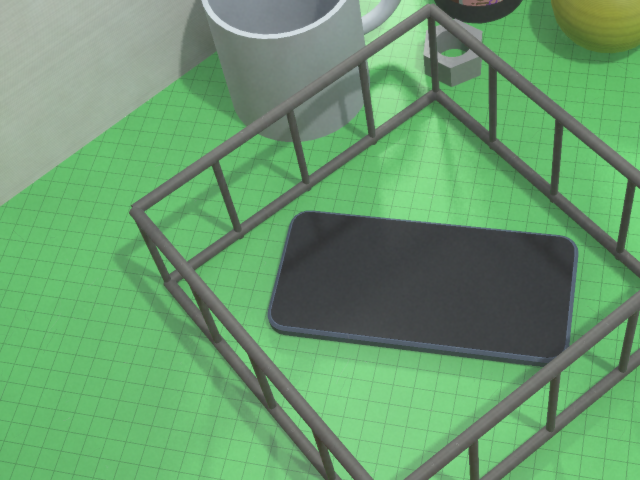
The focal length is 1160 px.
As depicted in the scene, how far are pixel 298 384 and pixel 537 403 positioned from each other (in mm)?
117

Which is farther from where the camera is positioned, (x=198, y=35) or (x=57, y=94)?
(x=198, y=35)

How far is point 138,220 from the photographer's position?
21.59 inches

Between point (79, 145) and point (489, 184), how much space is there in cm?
23.7

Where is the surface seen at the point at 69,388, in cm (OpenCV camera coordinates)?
(-12.8, 7.6, 59.0)

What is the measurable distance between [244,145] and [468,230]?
14.2cm

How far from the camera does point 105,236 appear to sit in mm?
638

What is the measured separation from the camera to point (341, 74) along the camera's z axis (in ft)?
1.911

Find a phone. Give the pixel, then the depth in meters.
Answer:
[426, 287], 0.586 meters

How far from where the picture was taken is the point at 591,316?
575 mm

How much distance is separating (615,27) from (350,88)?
146 mm

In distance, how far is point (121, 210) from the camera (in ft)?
2.119

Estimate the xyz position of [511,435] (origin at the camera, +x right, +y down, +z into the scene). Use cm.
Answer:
(9.0, 9.2, 54.7)

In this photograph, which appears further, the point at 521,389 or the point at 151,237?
the point at 151,237

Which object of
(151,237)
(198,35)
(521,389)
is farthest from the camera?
(198,35)

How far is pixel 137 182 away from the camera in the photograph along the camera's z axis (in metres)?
0.655

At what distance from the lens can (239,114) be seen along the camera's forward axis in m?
0.664

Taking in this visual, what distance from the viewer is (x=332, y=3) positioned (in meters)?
0.662
